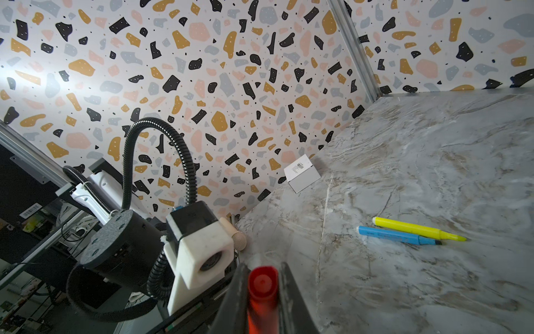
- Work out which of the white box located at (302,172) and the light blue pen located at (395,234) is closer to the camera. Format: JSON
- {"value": "light blue pen"}
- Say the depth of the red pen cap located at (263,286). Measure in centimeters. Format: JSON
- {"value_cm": 7.6}
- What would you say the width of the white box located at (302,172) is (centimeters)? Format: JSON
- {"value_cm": 8.9}
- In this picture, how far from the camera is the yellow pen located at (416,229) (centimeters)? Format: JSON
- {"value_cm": 30.3}
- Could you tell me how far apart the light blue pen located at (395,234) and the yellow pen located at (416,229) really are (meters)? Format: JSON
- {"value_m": 0.030}
